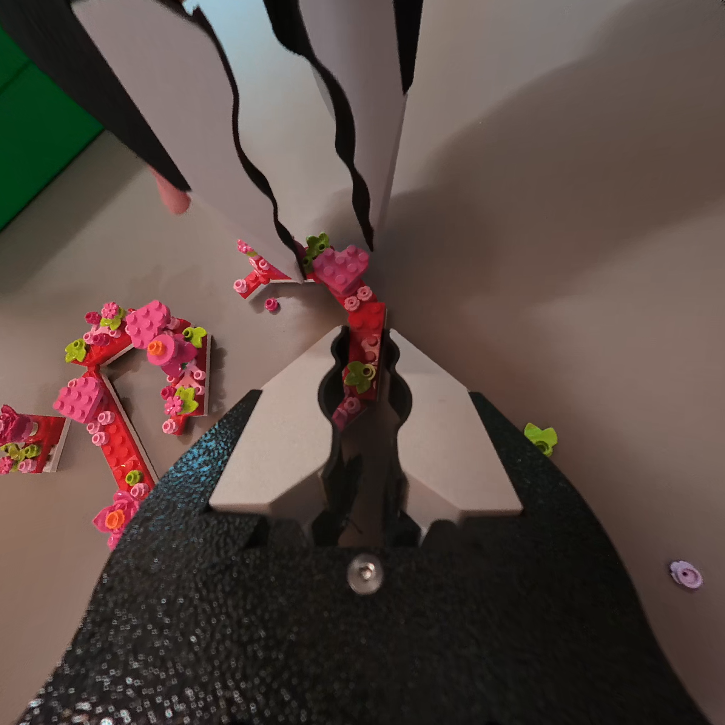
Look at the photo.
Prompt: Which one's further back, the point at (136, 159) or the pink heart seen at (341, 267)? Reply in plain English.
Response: Ranking the point at (136, 159) and the pink heart seen at (341, 267) by depth, the farther comes out as the point at (136, 159).

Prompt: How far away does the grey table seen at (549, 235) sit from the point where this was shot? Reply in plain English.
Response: The camera sees the grey table seen at (549, 235) at a depth of 148 mm.

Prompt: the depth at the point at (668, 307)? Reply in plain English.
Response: The range from the camera to the point at (668, 307) is 129 mm.

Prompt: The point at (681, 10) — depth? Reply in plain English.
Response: The estimated depth of the point at (681, 10) from the camera is 160 mm.

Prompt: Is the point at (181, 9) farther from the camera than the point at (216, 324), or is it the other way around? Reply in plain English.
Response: Comparing the point at (216, 324) and the point at (181, 9), the more distant object is the point at (216, 324).

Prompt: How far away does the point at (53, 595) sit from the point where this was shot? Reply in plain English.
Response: From where the picture was taken, the point at (53, 595) is about 163 mm away.

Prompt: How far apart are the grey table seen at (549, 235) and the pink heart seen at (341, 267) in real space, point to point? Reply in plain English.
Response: The grey table seen at (549, 235) and the pink heart seen at (341, 267) are 103 mm apart.

